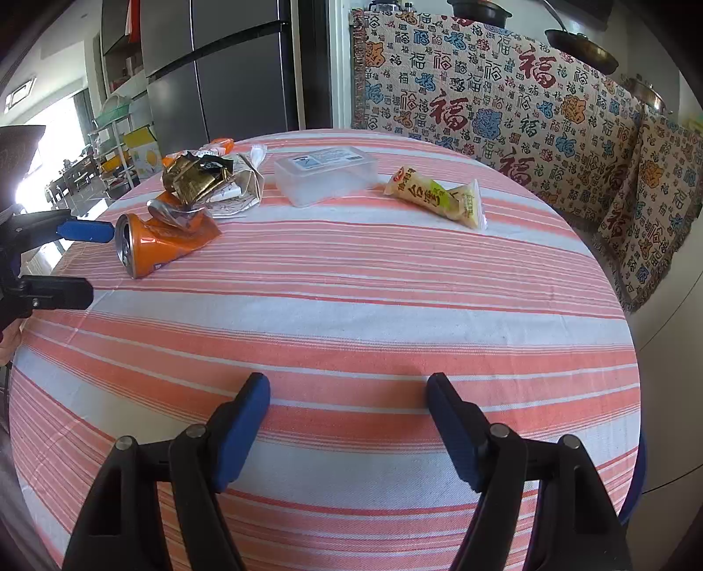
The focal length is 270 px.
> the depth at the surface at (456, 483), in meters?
0.095
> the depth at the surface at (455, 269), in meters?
0.178
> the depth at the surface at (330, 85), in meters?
0.606
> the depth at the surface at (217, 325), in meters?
0.149
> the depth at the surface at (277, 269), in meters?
0.178
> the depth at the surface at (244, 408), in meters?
0.090
